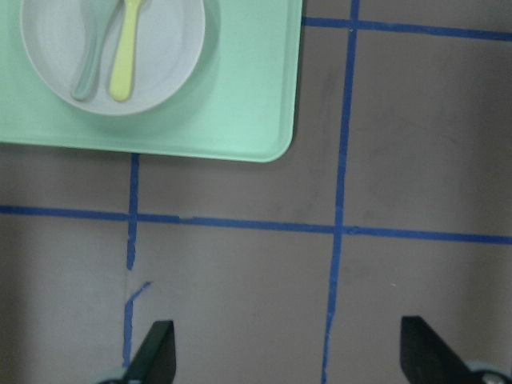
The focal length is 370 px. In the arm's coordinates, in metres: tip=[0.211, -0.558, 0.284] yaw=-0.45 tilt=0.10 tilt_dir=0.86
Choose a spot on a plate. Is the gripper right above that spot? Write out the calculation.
Plate: pixel (54, 24)
Going straight down, the gripper lands at: (264, 239)
Offset right in the image ≈ -0.231 m
Offset up in the image ≈ 0.250 m
Image right, in the arm's axes = (cos(yaw), sin(yaw)) = (cos(-0.45), sin(-0.45)) = (0.900, -0.435)
Image up, in the arm's axes = (-sin(yaw), cos(yaw)) = (0.435, 0.900)
Move = offset right × image right + offset up × image up = -0.231 × (0.900, -0.435) + 0.250 × (0.435, 0.900) = (-0.099, 0.325) m
Goal = tip + move = (0.211, -0.558) + (-0.099, 0.325) = (0.112, -0.233) m
Distance to move = √((-0.099)² + 0.325²) = 0.340 m
Lined up (within 0.02 m)? 0.340 ≥ 0.02, so no
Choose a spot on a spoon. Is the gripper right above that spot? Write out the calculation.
Spoon: pixel (106, 12)
Going straight down, the gripper lands at: (264, 239)
Offset right in the image ≈ -0.170 m
Offset up in the image ≈ 0.259 m
Image right, in the arm's axes = (cos(yaw), sin(yaw)) = (cos(-0.45), sin(-0.45)) = (0.900, -0.435)
Image up, in the arm's axes = (-sin(yaw), cos(yaw)) = (0.435, 0.900)
Move = offset right × image right + offset up × image up = -0.170 × (0.900, -0.435) + 0.259 × (0.435, 0.900) = (-0.040, 0.307) m
Goal = tip + move = (0.211, -0.558) + (-0.040, 0.307) = (0.171, -0.251) m
Distance to move = √((-0.040)² + 0.307²) = 0.310 m
Lined up (within 0.02 m)? 0.310 ≥ 0.02, so no
